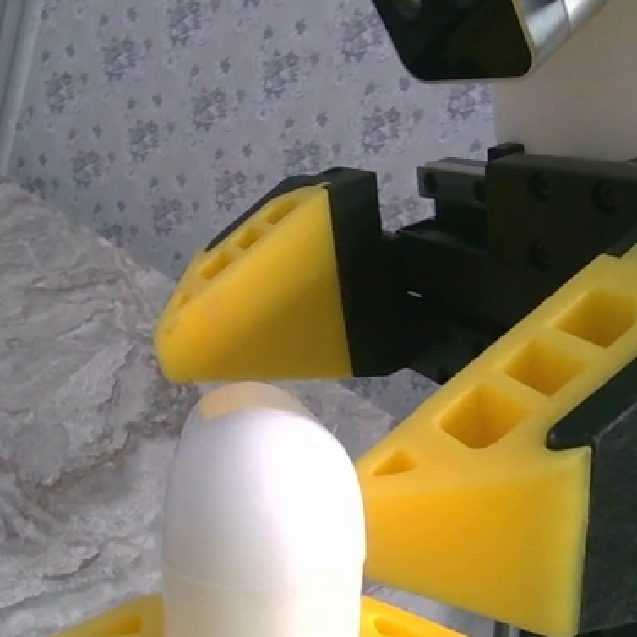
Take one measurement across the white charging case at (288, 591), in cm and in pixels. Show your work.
True size ≈ 2.0 cm
Endpoints: (161, 586), (360, 594)
Size in pixels = √((360 − 161)² + (594 − 586)²) = 199 px
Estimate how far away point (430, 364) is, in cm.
19.9
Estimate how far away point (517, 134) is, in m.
0.15
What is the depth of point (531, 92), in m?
0.15
